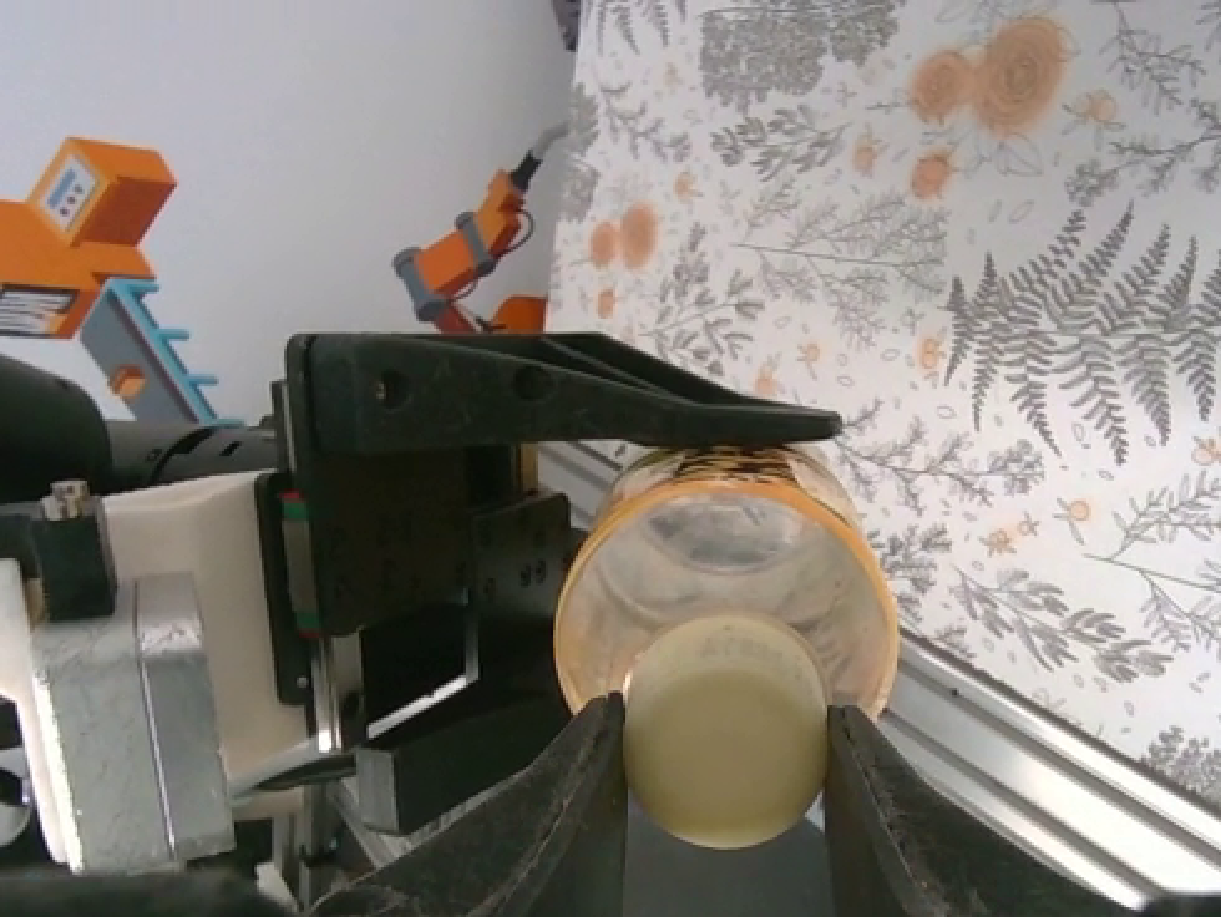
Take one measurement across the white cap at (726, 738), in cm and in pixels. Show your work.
True size ≈ 3.4 cm
Edge pixels: (726, 616), (726, 845)
Size in pixels = 845 − 616 = 229 px
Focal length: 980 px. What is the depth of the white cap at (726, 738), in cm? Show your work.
Distance from the camera = focal length × true size ÷ size in pixels = 980 × 3.4 ÷ 229 = 14.6 cm
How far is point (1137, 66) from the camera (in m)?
0.377
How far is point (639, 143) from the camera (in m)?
0.619
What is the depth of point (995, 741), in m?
0.462
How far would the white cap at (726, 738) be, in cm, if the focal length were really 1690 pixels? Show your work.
Distance from the camera = focal length × true size ÷ size in pixels = 1690 × 3.4 ÷ 229 = 25.1 cm
